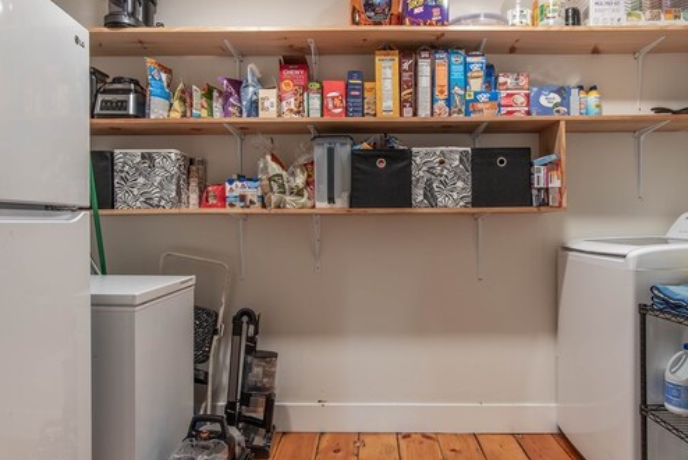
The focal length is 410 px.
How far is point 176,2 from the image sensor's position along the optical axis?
84.4 inches

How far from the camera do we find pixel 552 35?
70.9 inches

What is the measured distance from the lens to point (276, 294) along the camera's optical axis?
7.07 feet

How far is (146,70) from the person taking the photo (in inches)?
80.1

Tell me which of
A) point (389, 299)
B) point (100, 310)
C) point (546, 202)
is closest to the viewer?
point (100, 310)

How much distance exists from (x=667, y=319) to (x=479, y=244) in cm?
87

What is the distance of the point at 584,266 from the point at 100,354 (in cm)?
188

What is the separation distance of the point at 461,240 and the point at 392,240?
0.36 metres

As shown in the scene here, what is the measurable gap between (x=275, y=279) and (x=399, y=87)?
112cm

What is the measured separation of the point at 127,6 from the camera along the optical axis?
1878 millimetres

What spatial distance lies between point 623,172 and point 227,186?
1954mm

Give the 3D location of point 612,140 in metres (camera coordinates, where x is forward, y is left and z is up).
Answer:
(2.03, -1.36, 0.45)

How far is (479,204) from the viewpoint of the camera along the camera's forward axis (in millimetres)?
1794

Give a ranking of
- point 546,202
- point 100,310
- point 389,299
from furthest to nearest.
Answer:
point 389,299 → point 546,202 → point 100,310

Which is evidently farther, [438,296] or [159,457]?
[438,296]

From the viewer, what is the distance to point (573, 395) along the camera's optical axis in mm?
1857

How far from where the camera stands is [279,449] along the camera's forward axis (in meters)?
1.97

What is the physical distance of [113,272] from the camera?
217 cm

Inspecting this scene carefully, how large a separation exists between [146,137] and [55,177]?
3.75 ft

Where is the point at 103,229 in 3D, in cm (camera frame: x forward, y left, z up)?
(217, 122, 0)

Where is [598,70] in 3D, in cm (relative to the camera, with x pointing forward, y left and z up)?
(203, -129, 81)

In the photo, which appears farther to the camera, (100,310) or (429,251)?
(429,251)
